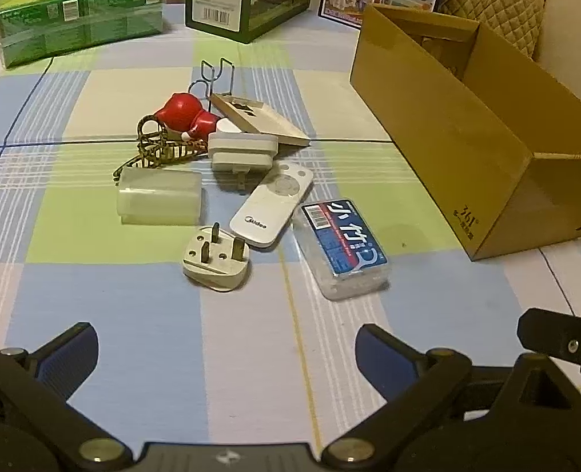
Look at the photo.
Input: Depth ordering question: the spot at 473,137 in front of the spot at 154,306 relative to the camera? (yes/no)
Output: no
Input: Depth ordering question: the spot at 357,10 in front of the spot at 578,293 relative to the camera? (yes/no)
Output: no
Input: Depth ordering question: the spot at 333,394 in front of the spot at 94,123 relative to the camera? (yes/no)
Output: yes
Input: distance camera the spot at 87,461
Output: The estimated depth of the spot at 87,461 from the camera is 5.4 centimeters.
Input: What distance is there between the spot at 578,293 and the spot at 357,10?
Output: Between the spot at 578,293 and the spot at 357,10, the distance is 62.7 centimeters.
